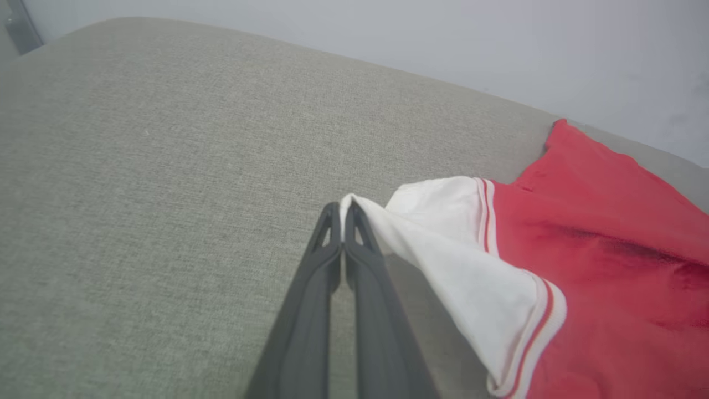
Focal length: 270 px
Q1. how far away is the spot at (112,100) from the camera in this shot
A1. Looks like 8.2in.

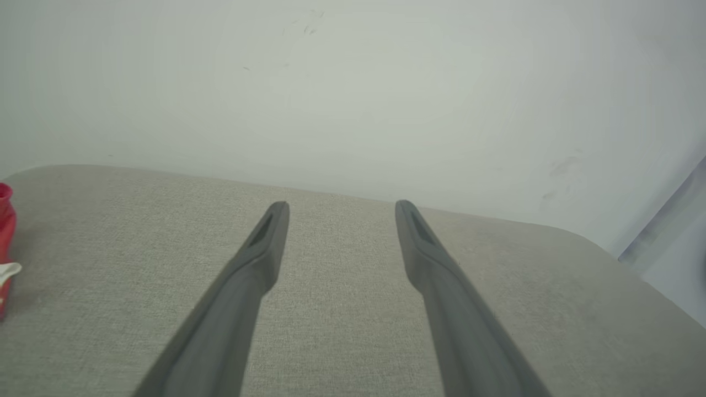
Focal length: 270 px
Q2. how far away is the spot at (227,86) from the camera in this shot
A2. Looks like 20.4in.

